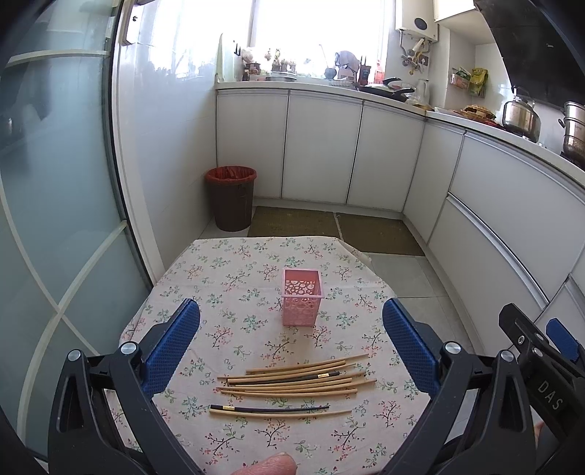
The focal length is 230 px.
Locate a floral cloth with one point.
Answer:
(234,277)

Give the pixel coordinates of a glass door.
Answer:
(47, 219)

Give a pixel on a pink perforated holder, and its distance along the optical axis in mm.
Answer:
(302,300), 410 mm

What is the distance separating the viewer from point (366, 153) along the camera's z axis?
1194 millimetres

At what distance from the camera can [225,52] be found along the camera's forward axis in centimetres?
92.1

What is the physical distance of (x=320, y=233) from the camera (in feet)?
4.115

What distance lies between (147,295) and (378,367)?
592mm

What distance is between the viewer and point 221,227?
3.941ft

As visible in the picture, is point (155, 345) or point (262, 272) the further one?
point (262, 272)

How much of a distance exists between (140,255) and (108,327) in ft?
0.637

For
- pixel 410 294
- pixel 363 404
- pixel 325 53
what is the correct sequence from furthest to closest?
pixel 325 53 → pixel 410 294 → pixel 363 404

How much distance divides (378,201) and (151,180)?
126.8 centimetres

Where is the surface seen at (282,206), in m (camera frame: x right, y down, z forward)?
(-0.068, -0.209, 1.433)

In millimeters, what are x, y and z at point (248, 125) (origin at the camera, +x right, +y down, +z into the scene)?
(-245, -631, 1122)

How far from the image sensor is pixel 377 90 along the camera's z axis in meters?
1.096

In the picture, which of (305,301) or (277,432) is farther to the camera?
(305,301)

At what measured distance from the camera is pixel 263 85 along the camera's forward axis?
98.2 centimetres

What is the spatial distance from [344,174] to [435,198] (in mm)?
550

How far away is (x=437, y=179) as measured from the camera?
0.986 m

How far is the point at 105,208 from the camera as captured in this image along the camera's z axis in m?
0.332

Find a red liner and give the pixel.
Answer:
(232, 173)
